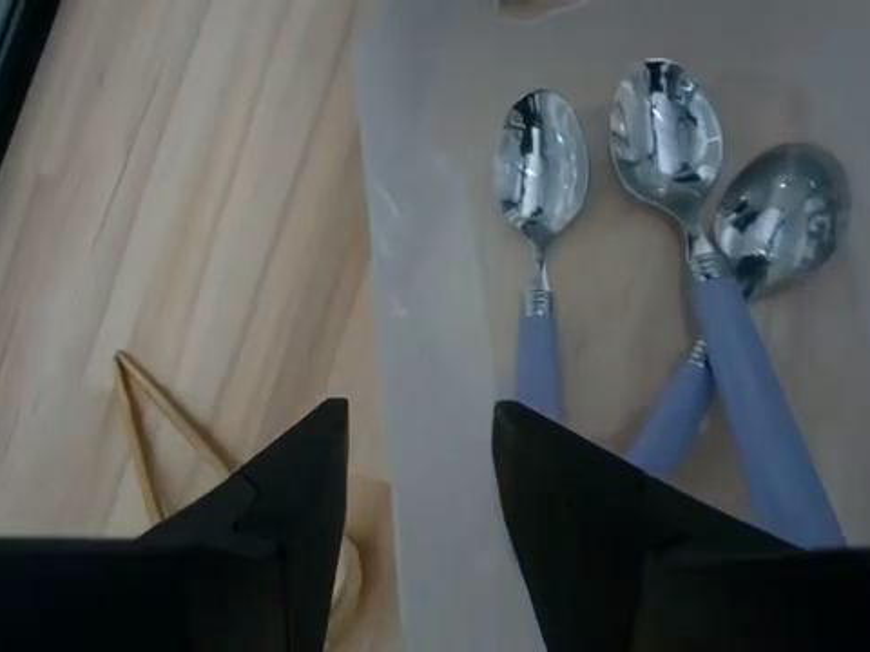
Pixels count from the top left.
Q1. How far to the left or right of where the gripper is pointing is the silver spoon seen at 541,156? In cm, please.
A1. 5 cm right

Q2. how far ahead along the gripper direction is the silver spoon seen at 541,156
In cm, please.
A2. 12 cm

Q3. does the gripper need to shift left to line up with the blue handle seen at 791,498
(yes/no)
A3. no

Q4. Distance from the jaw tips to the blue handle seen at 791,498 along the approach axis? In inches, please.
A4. 1 in

